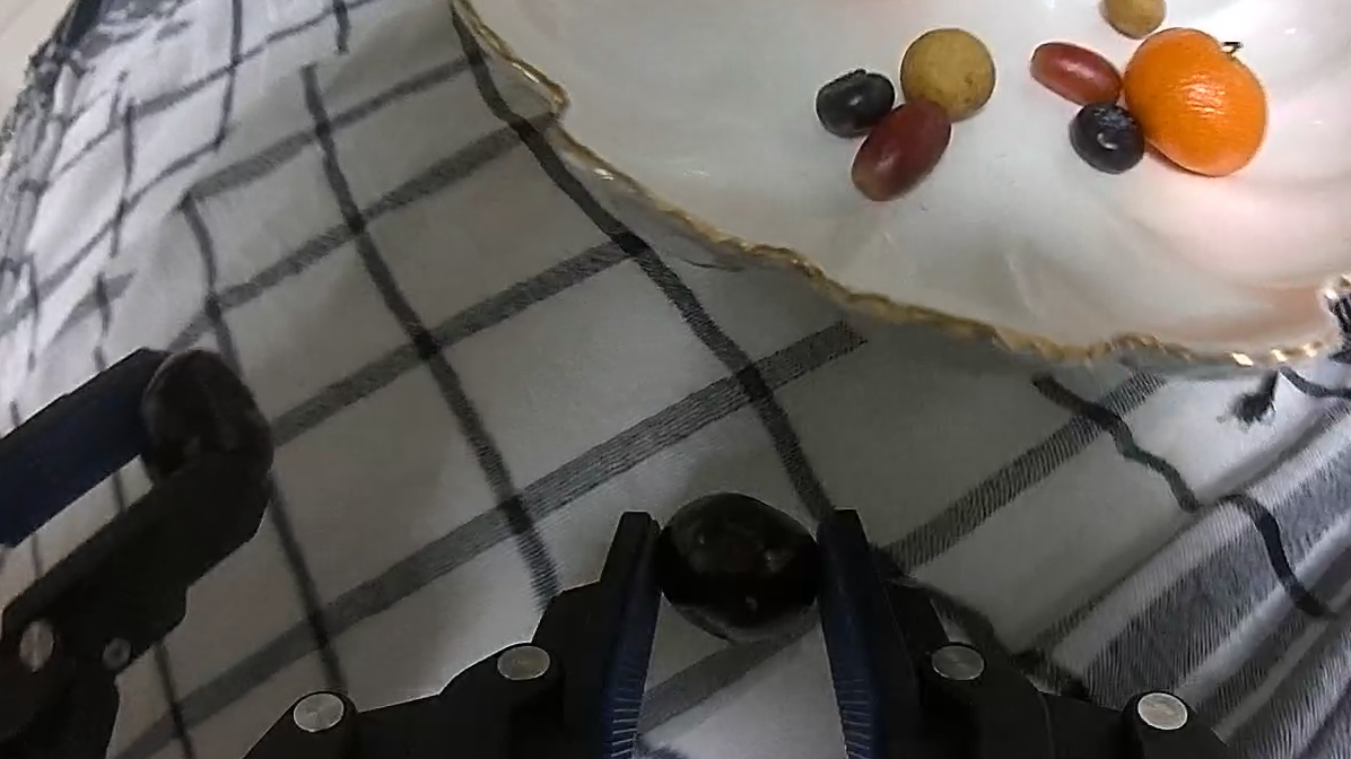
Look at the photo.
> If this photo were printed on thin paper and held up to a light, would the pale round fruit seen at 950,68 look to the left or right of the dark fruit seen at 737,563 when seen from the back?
left
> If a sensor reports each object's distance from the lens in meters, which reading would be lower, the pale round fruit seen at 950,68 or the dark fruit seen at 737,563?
the dark fruit
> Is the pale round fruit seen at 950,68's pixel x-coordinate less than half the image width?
no
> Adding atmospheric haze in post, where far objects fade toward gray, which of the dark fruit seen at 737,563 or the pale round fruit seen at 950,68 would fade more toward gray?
the pale round fruit
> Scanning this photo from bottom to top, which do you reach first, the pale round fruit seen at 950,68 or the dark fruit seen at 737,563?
the dark fruit
